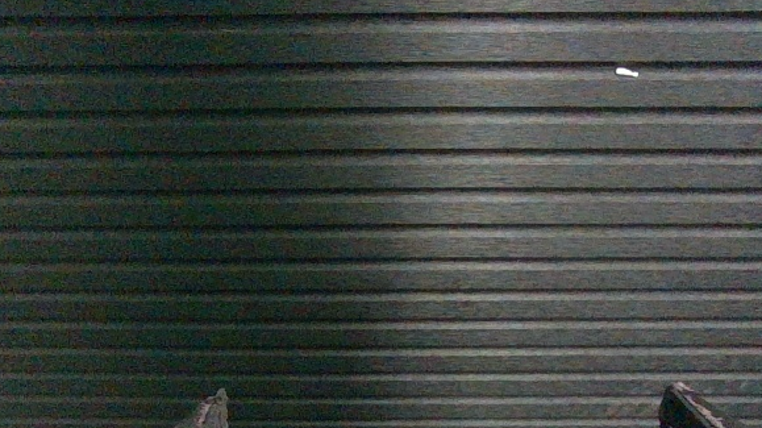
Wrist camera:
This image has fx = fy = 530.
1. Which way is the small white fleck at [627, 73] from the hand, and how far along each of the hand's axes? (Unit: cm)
right: 11.2 centimeters, then up: 3.0 centimeters, then forward: 22.2 centimeters
